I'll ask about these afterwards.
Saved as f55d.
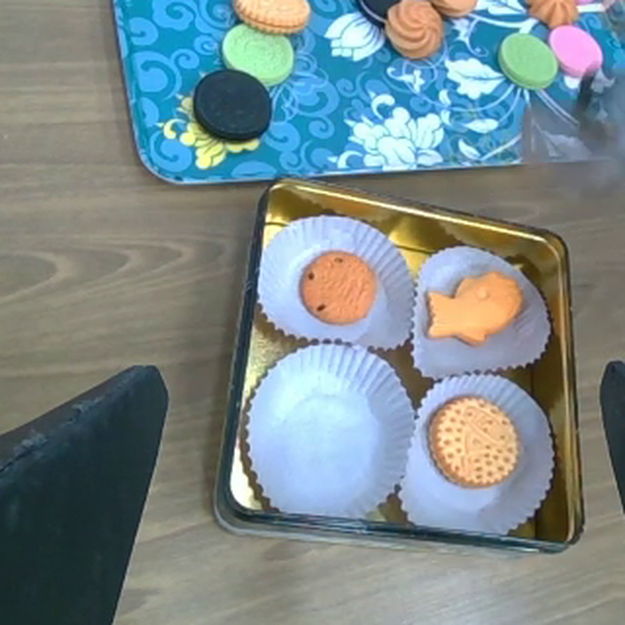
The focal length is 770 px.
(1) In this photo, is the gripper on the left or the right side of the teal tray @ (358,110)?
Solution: right
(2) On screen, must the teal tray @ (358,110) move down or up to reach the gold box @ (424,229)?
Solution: down
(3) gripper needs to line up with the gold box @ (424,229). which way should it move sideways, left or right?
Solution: right
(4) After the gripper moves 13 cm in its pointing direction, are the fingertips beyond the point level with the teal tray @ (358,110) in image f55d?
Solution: no
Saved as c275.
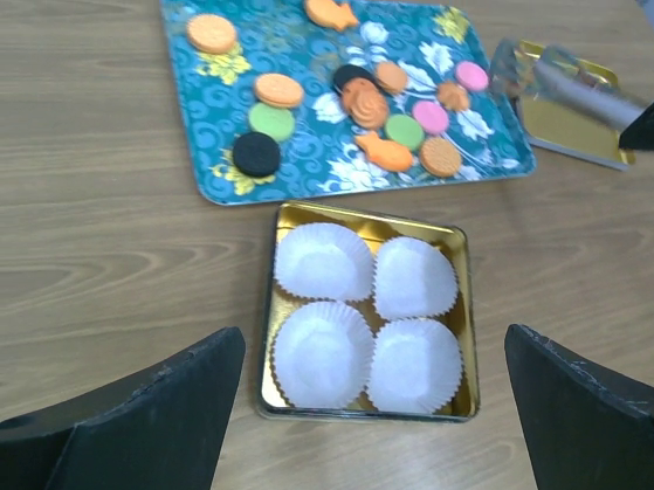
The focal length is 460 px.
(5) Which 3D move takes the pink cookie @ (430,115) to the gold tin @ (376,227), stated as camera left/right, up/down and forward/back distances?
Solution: 6.0 cm to the left, 13.9 cm down, 9.8 cm back
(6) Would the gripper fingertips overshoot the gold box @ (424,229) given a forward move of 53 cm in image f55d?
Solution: yes
